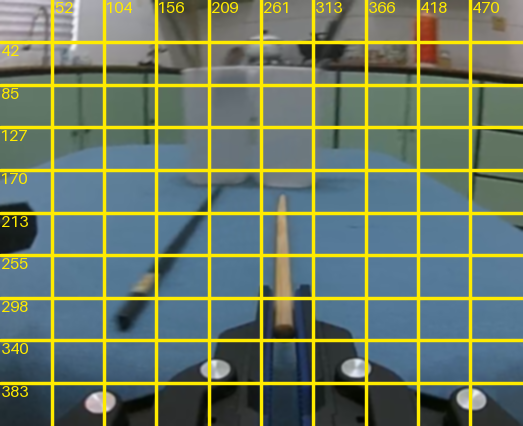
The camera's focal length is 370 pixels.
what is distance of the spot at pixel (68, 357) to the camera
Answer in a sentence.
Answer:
It's 12.4 cm away.
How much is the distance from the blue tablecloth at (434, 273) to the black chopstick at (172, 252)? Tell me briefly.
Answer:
Close to 15.2 cm.
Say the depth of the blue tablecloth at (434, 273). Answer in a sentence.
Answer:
It's 19.3 cm away.
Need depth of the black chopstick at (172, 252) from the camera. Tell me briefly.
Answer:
Estimated at 21.4 cm.
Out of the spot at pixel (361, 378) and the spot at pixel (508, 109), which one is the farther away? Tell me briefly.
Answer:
The spot at pixel (508, 109), by depth.
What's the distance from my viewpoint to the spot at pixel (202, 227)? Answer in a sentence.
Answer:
I'd estimate 26.7 cm.
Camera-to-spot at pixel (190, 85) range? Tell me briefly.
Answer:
Close to 36.9 cm.
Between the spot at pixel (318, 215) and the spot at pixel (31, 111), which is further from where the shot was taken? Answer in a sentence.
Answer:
The spot at pixel (31, 111) is more distant.
